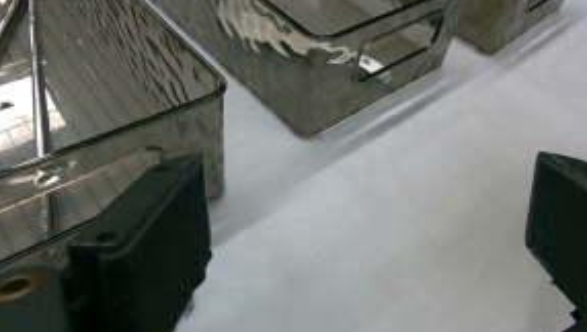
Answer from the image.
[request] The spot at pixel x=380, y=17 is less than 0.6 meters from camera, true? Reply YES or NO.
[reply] YES
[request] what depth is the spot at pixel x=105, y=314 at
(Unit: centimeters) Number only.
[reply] 6.7
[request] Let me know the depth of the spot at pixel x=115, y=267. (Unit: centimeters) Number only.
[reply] 6.4
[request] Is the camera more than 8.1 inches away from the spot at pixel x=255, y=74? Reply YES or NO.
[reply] YES
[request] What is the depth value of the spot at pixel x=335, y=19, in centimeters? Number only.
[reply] 37.7
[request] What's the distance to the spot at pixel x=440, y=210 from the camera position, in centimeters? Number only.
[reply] 25.3
